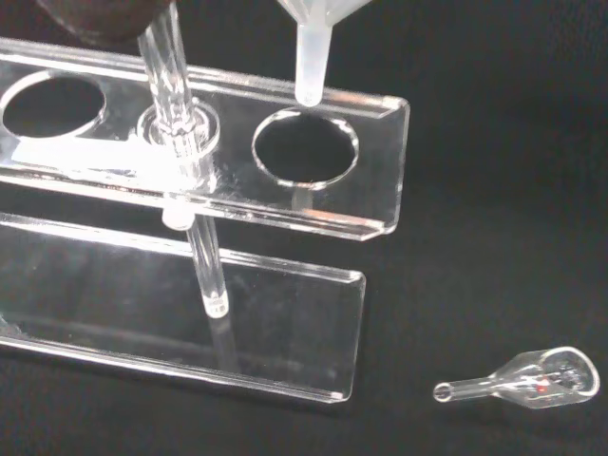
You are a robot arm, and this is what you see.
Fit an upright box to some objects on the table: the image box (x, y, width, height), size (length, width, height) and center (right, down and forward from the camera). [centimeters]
- small glass funnel: [433, 347, 166, 61]; [10.3, 3.1, 2.6]; [13.6, 10.0, 37.3] cm

